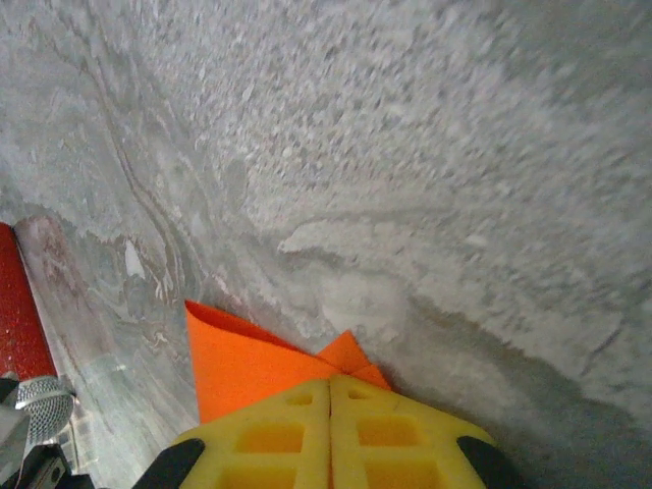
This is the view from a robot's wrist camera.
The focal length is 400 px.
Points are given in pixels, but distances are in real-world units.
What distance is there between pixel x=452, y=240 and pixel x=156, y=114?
Approximately 11.5 cm

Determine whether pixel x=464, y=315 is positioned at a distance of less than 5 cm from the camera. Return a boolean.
False

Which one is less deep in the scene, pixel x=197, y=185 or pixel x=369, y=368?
Pixel x=369, y=368

